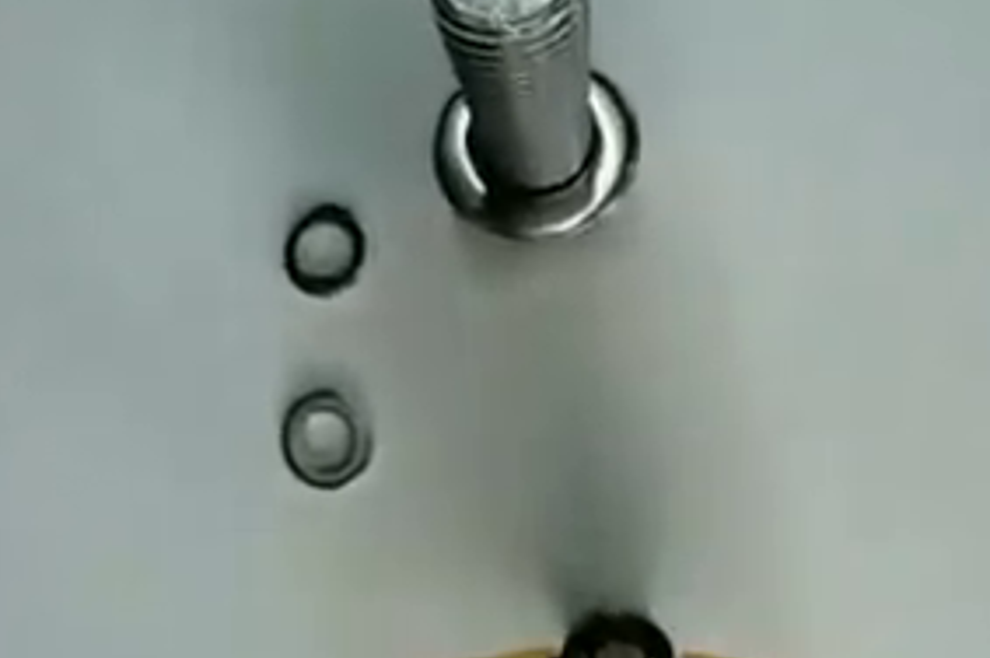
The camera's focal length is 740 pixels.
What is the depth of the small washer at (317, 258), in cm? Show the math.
True span ≈ 1.8 cm
Edge pixels: (293, 283), (355, 221)
Apparent span = √((355 − 293)² + (283 − 221)²) = 88 px
Distance from the camera = focal length × true span / apparent span = 740 × 1.8 / 88 = 15.1 cm
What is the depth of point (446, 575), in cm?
13.3
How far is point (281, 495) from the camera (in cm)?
13.5
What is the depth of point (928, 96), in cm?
14.7
